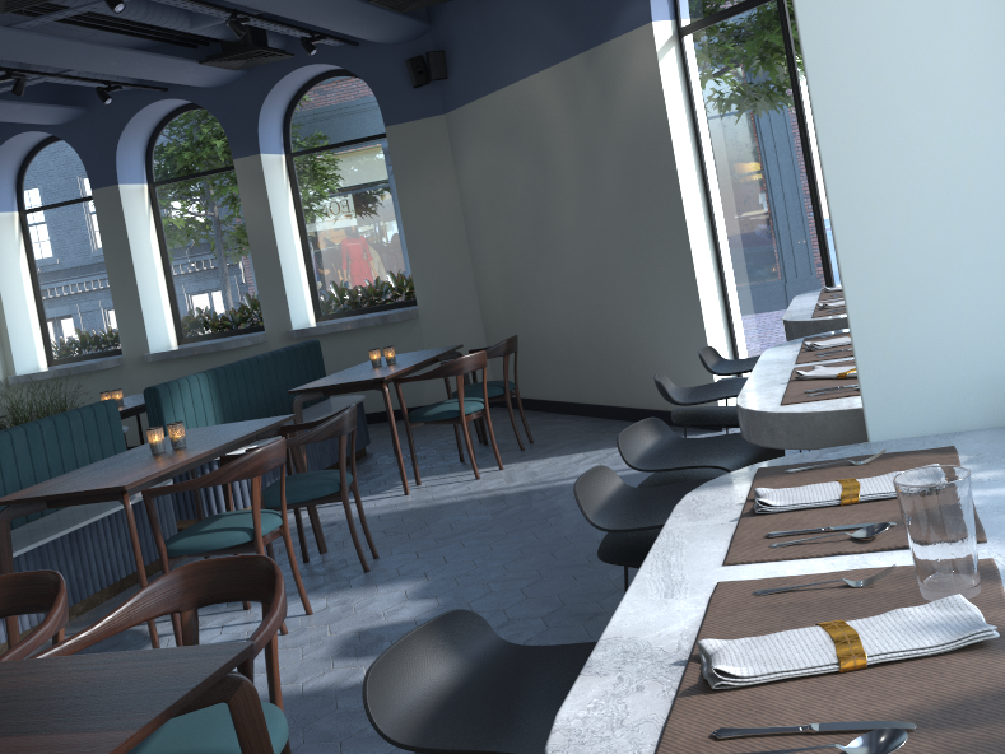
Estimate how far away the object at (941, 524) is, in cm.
120.5
